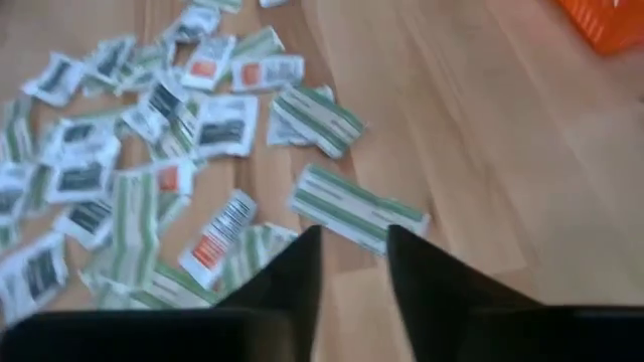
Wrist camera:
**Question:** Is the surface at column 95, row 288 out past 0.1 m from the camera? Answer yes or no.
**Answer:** yes

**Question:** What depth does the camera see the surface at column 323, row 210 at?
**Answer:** approximately 0.217 m

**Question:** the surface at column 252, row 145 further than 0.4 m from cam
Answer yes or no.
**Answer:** no

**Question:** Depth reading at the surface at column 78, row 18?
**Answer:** approximately 0.359 m

